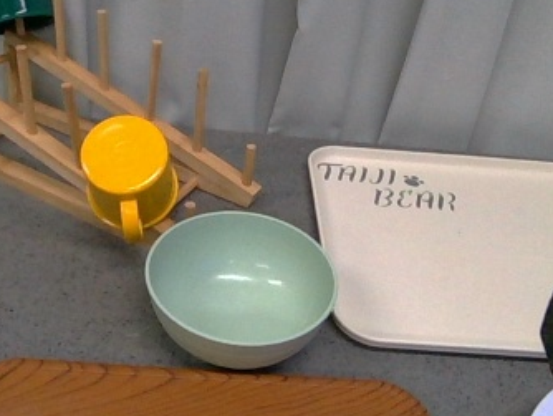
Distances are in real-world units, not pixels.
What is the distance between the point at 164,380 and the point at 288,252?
14.2 centimetres

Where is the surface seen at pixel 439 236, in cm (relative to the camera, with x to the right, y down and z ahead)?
(15.1, 2.6, 64.1)

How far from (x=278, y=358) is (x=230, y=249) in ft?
0.374

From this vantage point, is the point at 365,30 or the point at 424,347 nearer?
the point at 424,347

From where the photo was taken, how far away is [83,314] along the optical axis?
1.627 ft

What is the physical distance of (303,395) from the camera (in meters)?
0.450

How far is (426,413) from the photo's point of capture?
45.6 centimetres

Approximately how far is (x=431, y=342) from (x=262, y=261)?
140 mm

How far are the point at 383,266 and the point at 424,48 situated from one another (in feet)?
0.800

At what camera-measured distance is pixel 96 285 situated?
1.717ft

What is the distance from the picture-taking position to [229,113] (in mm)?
743

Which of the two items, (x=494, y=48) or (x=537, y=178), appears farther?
(x=537, y=178)

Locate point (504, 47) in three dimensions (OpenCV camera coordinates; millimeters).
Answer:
(237, -169, 715)

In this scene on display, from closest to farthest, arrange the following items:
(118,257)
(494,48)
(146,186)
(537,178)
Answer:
1. (146,186)
2. (118,257)
3. (494,48)
4. (537,178)

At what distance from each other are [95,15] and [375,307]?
0.419 meters

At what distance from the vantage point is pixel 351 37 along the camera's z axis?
27.29 inches

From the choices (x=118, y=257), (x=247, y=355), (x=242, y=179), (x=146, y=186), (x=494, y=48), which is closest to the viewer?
(x=247, y=355)

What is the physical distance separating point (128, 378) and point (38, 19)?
0.412 m

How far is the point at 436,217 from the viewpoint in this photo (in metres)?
0.668

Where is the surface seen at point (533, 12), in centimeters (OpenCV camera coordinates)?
(25.7, -19.7, 68.8)

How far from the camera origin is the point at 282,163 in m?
0.719

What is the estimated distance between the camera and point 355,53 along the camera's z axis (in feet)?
2.330
